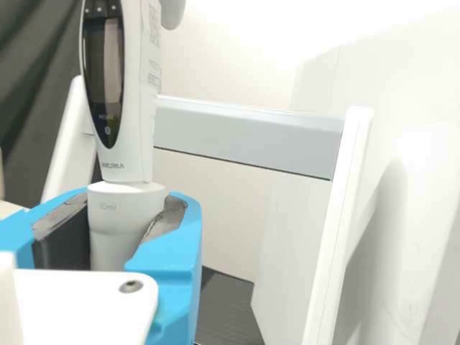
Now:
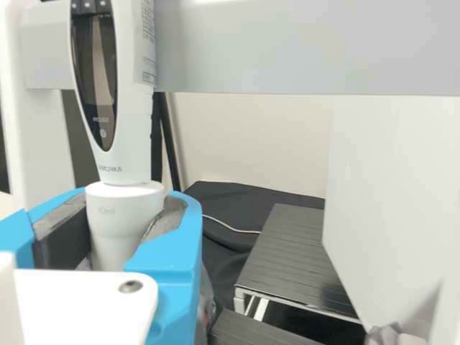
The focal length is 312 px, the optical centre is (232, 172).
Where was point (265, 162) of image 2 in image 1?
[210, 241]
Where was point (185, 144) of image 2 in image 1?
hidden
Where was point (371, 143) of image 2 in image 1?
[292, 218]
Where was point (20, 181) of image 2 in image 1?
[56, 191]
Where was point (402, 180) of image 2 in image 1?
[307, 241]
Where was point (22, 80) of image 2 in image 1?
[81, 128]
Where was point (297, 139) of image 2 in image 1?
[241, 224]
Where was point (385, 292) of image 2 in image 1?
[291, 328]
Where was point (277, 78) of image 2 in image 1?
[242, 156]
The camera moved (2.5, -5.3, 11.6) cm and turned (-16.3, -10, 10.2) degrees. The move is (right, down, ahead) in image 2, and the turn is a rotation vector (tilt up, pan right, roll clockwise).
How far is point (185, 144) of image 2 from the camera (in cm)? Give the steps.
Same point in image 1: hidden, so can't triangulate
Depth by eye ≈ 126.6 cm
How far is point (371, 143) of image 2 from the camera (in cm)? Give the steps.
Same point in image 1: (292, 218)
Lens distortion: small
Without the rotation = (292, 218) rotated by (16.3, 10, -10.2) degrees = (351, 112)
Shift in y = 112 − 143 = -31 px
Pixels from centre = 112 − 172 = -60 px
Depth = (focal length × move down − pixels from centre × move ahead) ÷ shift = (312 × (-5.3) − (-60) × 11.6) ÷ (-31) = (-1653.6 − (-696)) ÷ (-31) = -957.6 ÷ (-31) = 30.9 cm
